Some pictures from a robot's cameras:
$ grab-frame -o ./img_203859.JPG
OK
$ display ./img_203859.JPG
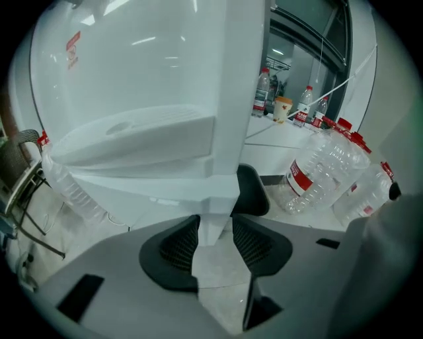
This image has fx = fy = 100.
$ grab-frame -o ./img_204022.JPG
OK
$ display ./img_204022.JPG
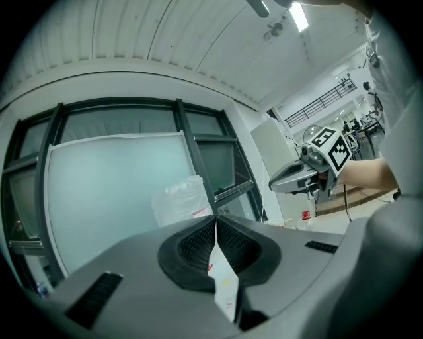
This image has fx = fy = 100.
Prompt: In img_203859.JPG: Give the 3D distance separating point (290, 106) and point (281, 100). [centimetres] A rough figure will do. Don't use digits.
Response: five centimetres

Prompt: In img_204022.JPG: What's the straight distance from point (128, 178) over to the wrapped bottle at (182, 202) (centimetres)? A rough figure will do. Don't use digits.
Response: seventy-one centimetres

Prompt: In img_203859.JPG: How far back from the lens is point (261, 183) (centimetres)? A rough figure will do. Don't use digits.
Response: thirty-five centimetres

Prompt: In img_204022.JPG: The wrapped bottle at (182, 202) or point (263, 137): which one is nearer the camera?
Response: the wrapped bottle at (182, 202)

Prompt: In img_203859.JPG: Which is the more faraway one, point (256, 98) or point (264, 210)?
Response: point (256, 98)

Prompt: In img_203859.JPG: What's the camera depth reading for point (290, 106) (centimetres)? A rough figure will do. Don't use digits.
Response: thirty-three centimetres

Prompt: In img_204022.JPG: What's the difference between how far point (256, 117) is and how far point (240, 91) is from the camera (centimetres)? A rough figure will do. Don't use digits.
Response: thirty-one centimetres

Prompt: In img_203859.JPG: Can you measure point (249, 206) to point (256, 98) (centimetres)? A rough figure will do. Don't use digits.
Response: forty-five centimetres

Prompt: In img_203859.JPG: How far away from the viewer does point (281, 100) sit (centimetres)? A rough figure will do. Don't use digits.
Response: thirty-three centimetres

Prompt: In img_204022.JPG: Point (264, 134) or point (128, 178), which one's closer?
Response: point (128, 178)

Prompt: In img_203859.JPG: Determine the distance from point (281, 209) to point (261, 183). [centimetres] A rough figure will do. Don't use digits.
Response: twenty-nine centimetres

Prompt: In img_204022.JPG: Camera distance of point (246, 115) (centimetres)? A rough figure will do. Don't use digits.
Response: one hundred eighty centimetres

